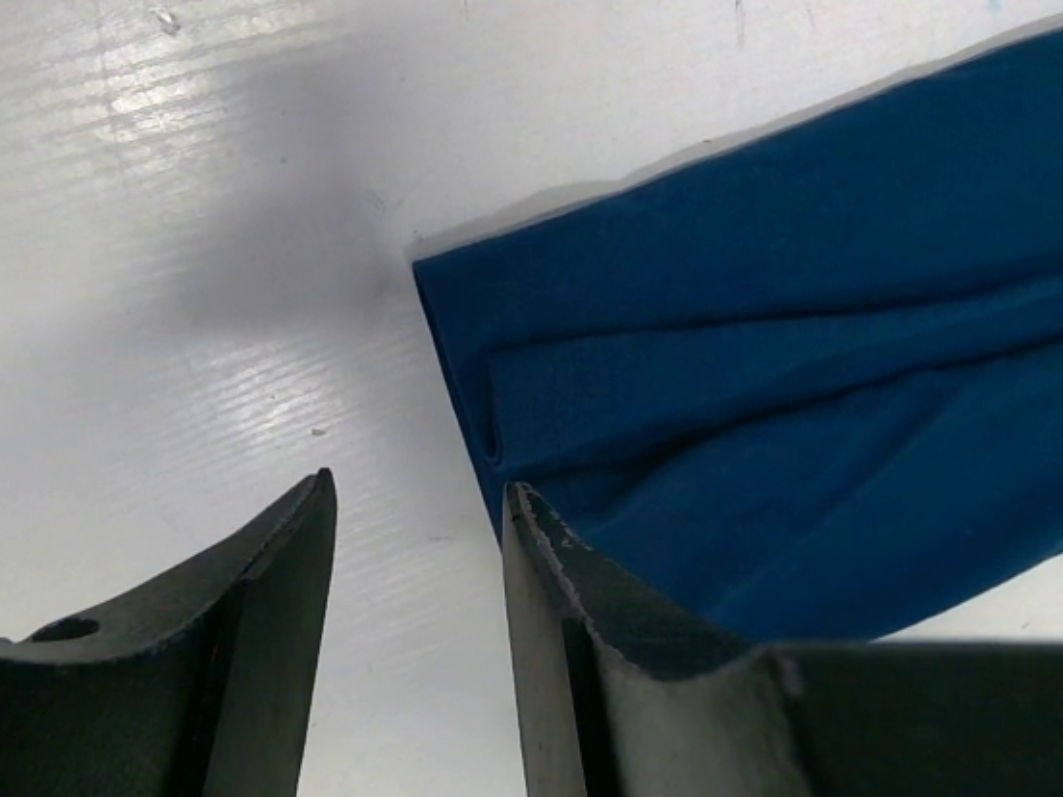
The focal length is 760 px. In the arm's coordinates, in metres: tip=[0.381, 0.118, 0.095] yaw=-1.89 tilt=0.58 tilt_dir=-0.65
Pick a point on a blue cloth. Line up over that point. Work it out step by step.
Blue cloth: pixel (773, 368)
Where the gripper would land: (372, 374)
Error right in the picture: about 0.132 m
Error up in the picture: about -0.003 m
Picture right, in the arm's axes = (cos(yaw), sin(yaw)) = (cos(-1.89), sin(-1.89)) = (-0.314, -0.949)
Picture up, in the arm's axes = (-sin(yaw), cos(yaw)) = (0.949, -0.314)
Move = error right * picture right + error up * picture up = 0.132 * (-0.314, -0.949) + (-0.003) * (0.949, -0.314) = (-0.044, -0.124) m
Goal = tip + move = (0.381, 0.118) + (-0.044, -0.124) = (0.337, -0.006) m
Length of the move = sqrt((-0.044)^2 + (-0.124)^2) = 0.132 m
Lined up to begin with (within 0.02 m)? 0.132 >= 0.02, so no
